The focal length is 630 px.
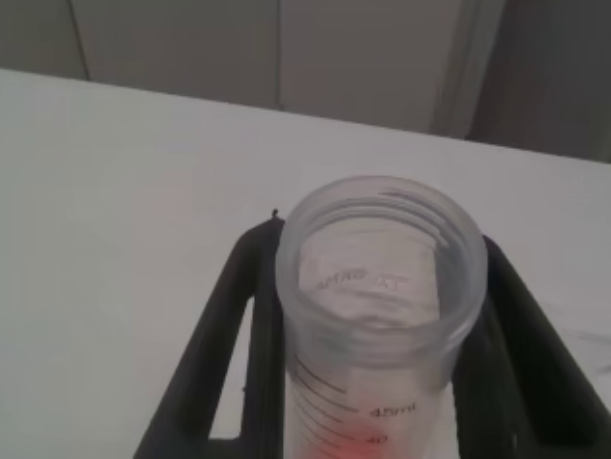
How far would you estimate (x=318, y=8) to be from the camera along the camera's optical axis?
0.971 meters

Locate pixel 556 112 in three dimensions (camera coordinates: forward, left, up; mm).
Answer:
(997, -397, 183)

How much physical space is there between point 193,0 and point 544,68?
592mm

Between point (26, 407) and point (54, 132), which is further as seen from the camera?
point (54, 132)

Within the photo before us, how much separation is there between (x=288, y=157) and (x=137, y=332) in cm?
12.2

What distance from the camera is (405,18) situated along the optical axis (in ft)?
2.696

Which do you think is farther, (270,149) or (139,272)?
(270,149)

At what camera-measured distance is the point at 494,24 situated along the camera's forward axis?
764mm

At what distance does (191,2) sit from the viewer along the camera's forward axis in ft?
3.641

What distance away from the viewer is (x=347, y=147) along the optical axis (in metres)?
0.328

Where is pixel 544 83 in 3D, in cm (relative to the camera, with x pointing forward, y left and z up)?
(98.3, -37.2, 22.5)

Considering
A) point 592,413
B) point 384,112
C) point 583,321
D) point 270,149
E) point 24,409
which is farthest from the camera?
point 384,112

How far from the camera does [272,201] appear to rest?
29.8 cm

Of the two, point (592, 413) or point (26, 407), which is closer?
point (592, 413)

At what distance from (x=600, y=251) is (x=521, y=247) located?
0.123 feet

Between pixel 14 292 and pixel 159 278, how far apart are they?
0.190 feet

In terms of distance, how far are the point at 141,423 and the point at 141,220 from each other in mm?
99

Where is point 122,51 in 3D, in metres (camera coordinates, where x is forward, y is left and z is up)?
(1.241, 0.354, 0.344)

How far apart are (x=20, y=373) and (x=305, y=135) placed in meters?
0.180

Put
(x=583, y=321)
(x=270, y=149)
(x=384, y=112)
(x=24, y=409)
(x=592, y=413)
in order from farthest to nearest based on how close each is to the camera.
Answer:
(x=384, y=112) > (x=270, y=149) > (x=583, y=321) > (x=24, y=409) > (x=592, y=413)

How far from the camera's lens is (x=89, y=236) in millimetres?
276

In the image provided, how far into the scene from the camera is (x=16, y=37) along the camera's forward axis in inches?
47.02

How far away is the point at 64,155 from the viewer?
0.312 meters
